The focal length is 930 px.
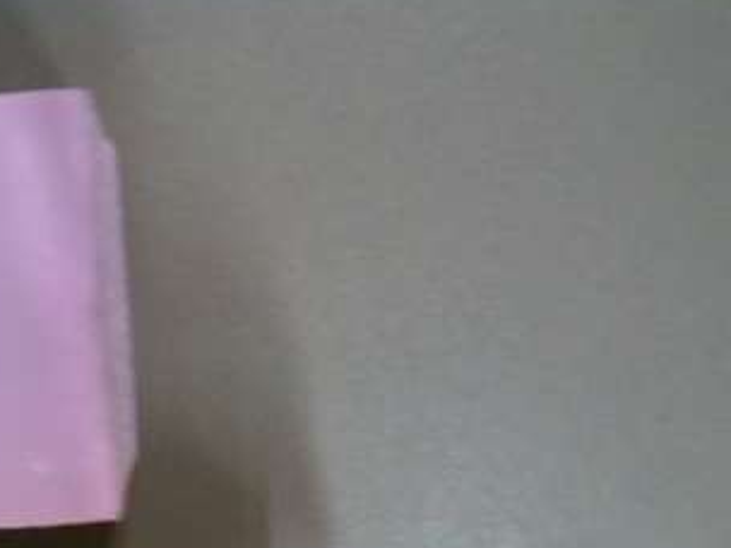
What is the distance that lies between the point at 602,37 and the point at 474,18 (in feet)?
0.085

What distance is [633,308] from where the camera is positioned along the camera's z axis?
7.79 inches

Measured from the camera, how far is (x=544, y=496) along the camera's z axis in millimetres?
194

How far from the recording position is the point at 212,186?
18.2 centimetres

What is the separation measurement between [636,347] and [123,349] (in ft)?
0.342

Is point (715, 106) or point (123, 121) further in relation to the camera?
point (715, 106)

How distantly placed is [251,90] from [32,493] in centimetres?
9.5

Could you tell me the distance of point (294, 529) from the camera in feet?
0.602

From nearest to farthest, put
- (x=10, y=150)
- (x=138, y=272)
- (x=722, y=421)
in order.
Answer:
(x=10, y=150)
(x=138, y=272)
(x=722, y=421)

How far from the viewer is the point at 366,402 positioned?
0.613ft

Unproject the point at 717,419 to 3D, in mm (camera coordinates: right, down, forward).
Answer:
(72, 31, 201)

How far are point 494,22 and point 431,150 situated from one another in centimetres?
2.7

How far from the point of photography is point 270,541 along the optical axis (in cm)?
18.2

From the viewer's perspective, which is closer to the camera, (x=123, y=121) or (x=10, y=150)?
(x=10, y=150)

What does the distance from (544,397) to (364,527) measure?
45mm

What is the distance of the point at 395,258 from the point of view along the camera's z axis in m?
0.189

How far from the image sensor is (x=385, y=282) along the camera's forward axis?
188 mm

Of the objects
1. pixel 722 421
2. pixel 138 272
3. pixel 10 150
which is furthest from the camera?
pixel 722 421

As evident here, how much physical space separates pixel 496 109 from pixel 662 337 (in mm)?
57

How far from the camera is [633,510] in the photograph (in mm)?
197

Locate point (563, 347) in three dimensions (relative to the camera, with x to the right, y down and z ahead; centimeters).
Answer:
(4.0, 1.5, 19.5)

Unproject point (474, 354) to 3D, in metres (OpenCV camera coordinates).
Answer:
(0.022, 0.017, 0.191)
